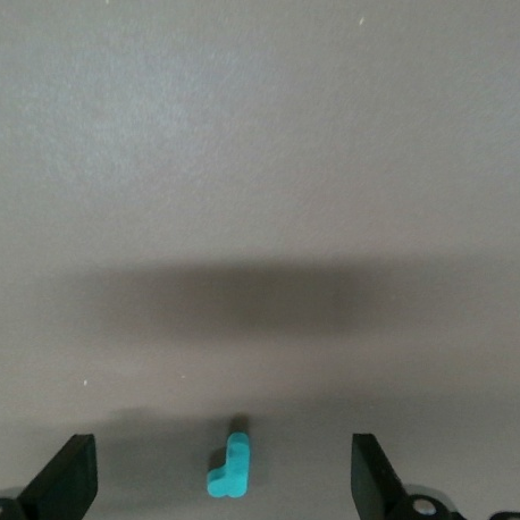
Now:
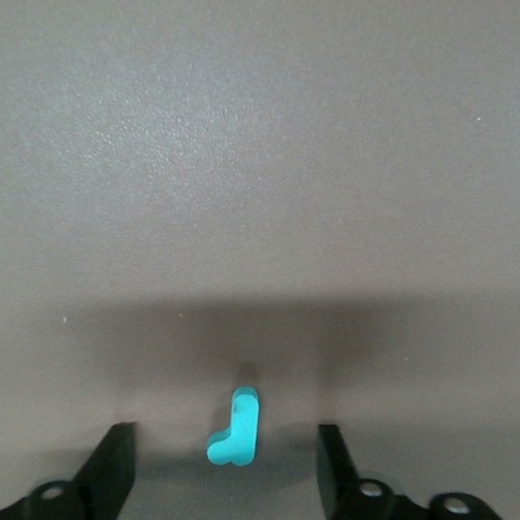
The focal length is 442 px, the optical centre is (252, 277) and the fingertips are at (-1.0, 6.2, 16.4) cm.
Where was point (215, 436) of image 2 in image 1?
[212, 474]
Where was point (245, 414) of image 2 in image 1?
[238, 458]
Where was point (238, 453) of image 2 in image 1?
[234, 487]
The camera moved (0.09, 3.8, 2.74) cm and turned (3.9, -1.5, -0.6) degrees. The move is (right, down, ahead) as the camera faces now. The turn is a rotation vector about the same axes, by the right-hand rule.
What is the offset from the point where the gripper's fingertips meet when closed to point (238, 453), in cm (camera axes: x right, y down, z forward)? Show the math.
In image 1: (234, 487)
Lens distortion: small
With the camera's turn undone = (234, 487) rotated by (-3.9, 1.5, 0.6) degrees = (243, 525)
Shift in y = 525 − 453 = 72 px
Pixels from centre = 525 − 277 = 248 px
Depth = (focal length × move down − pixels from centre × move ahead) ÷ shift = (442 × 3.8 − 248 × 2.74) ÷ 72 = (1679.6 − 679.52) ÷ 72 = 1000.08 ÷ 72 = 13.9 cm
Right of the camera = (x − centre x) × depth ÷ focal length = (238 − 252) × 13.9 ÷ 442 = -0.4 cm
Down from the camera = (y − centre y) × depth ÷ focal length = (453 − 277) × 13.9 ÷ 442 = 5.5 cm
Offset = (right, down, depth) − fingertips = (-0.4, 5.5, 13.9) − (-1.0, 6.2, 16.4) = (0.6, -0.7, -2.5) cm
Would closing now pinch that exact spot? yes
